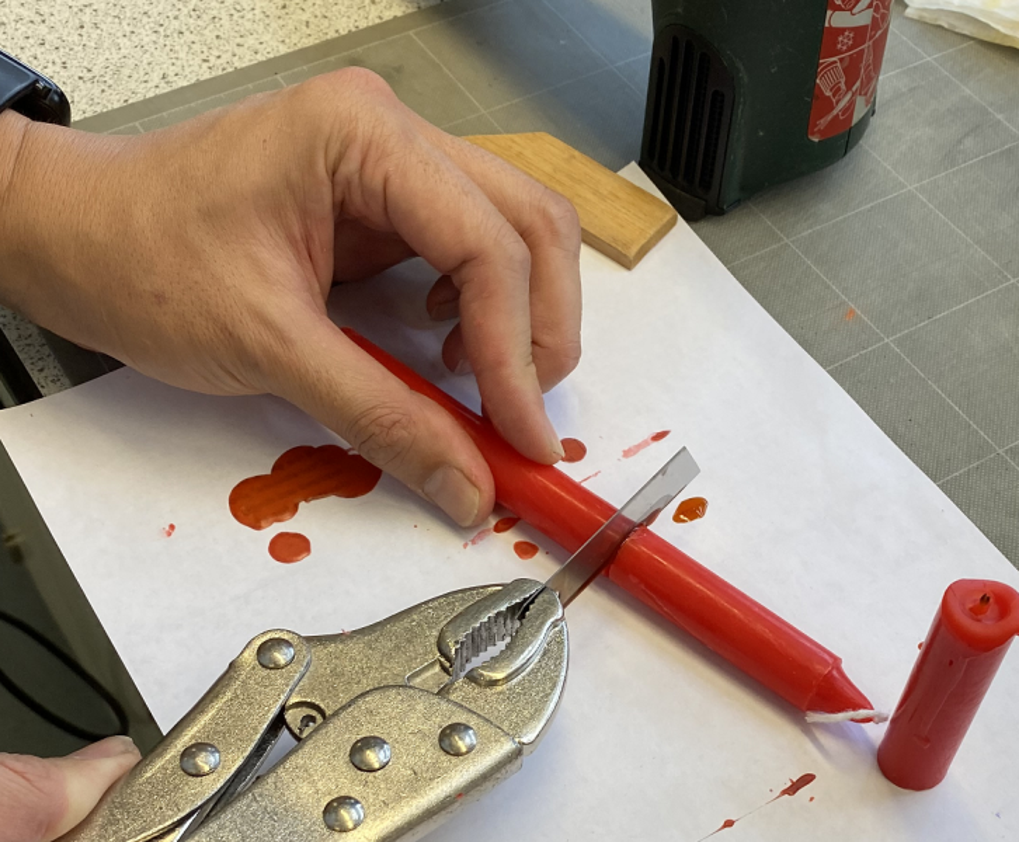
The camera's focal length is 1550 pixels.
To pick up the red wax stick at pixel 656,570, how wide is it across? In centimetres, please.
Somewhere near 1.8 centimetres.
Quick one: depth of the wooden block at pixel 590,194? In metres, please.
0.565 metres from the camera.
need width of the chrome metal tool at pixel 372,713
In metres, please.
roughly 0.056 metres
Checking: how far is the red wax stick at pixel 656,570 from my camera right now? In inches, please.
17.8 inches, roughly.
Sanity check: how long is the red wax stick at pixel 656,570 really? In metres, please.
I'd guess 0.185 metres.
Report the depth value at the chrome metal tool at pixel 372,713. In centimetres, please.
Looks like 39.5 centimetres.
